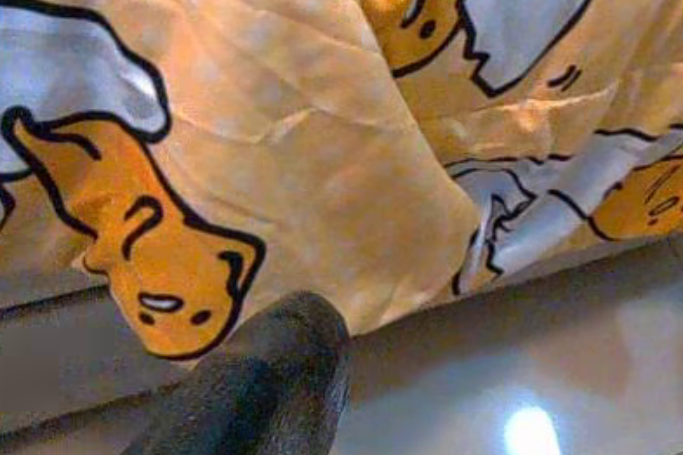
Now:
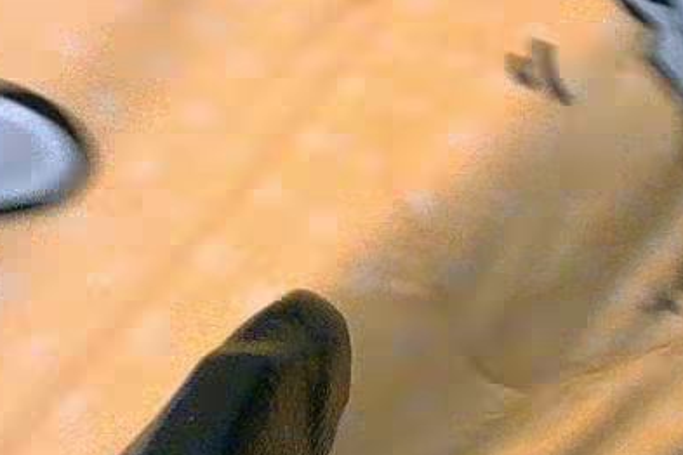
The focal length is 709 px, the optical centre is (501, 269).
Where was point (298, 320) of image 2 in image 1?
on the gripper
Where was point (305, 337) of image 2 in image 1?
on the gripper
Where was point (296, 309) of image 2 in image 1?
on the gripper
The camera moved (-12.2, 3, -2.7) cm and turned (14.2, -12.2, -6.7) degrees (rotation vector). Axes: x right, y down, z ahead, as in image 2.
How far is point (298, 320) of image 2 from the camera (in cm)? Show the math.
Same point in image 1: it moves with the camera, so can't triangulate
Estimated depth ≈ 8.9 cm
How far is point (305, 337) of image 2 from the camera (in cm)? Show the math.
Same point in image 1: it moves with the camera, so can't triangulate
Estimated depth ≈ 8.3 cm
